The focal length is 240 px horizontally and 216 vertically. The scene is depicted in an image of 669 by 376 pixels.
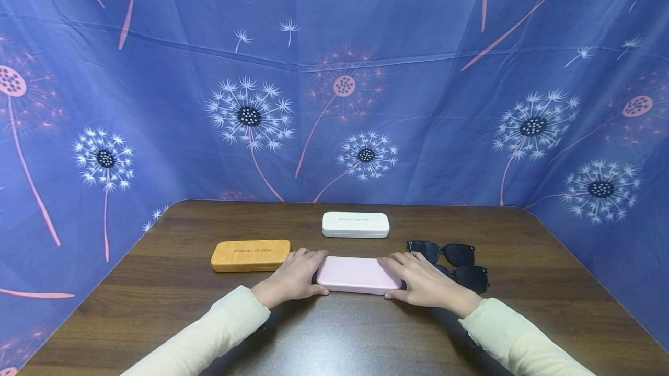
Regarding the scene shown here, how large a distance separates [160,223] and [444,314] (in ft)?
2.293

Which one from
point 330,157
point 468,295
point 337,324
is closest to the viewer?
point 468,295

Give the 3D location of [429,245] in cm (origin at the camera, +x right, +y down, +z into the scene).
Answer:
(22.8, 14.4, 54.7)

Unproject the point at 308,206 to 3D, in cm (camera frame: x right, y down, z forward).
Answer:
(-5.6, 5.7, 70.0)

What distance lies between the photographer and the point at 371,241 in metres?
0.583

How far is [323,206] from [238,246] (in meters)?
0.267

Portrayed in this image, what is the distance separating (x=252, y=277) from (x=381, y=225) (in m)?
0.315

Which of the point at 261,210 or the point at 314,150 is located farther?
the point at 261,210

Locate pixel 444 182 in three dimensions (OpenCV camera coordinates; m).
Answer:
(0.310, -0.018, 0.643)

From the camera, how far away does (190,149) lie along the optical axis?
0.577m

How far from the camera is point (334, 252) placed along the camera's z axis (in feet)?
1.782

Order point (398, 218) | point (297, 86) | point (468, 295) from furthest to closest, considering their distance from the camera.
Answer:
point (398, 218)
point (297, 86)
point (468, 295)

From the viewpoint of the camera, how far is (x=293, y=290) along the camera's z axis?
381 millimetres

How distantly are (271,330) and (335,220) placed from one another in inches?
10.91

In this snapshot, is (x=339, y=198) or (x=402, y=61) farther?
(x=339, y=198)

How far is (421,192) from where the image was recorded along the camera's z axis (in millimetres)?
662

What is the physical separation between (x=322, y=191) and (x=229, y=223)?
0.861ft

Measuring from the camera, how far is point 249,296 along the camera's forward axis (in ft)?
1.132

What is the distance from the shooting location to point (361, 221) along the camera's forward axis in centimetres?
58.9

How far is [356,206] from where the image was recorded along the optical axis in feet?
2.295

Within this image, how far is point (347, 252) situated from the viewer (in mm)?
537

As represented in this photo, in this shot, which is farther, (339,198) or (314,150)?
(339,198)

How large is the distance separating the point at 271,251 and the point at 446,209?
0.488m
